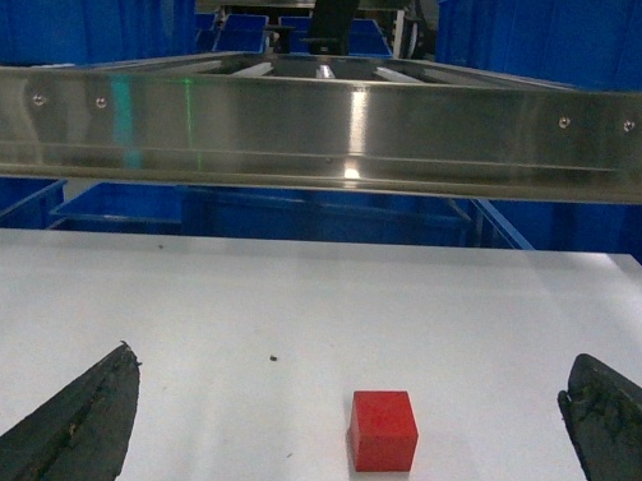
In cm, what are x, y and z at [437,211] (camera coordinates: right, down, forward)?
(19.5, -4.9, 86.3)

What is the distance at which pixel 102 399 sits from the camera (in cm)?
7.9

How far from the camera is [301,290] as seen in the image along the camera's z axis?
0.479m

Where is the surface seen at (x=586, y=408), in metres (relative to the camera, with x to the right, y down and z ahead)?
(0.048, 0.030, 0.092)

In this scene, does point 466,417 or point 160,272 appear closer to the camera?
point 466,417

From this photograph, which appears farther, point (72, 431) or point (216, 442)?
point (216, 442)

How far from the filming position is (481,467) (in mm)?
320

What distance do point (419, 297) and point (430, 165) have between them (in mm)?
124

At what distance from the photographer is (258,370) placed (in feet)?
1.269

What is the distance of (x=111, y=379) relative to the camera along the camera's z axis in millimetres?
83

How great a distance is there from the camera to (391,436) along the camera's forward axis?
0.299 m

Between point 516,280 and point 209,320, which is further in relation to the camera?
point 516,280

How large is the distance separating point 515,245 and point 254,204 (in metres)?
0.412

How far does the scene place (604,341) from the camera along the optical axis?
443mm

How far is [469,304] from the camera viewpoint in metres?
0.478

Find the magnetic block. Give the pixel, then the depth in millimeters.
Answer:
(384,429), 302 millimeters

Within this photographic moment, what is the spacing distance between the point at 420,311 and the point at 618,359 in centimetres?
16.3

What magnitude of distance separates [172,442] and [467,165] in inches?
13.59
